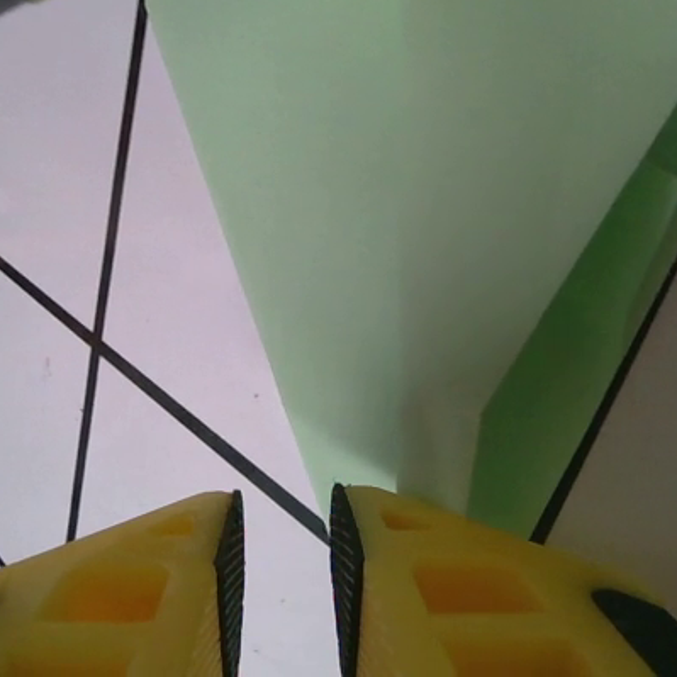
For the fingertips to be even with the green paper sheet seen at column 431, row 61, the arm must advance 2.6 cm.
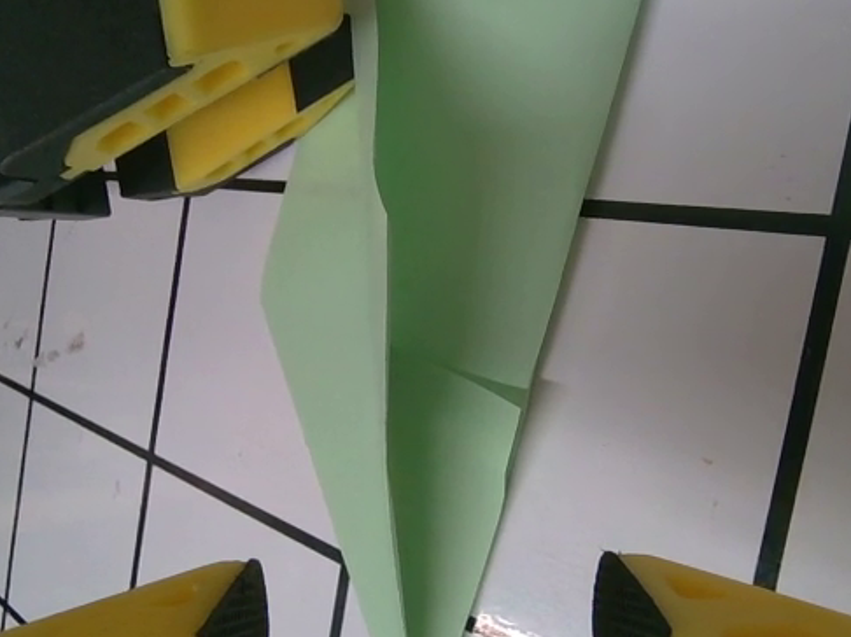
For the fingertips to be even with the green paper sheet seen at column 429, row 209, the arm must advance 10.6 cm.
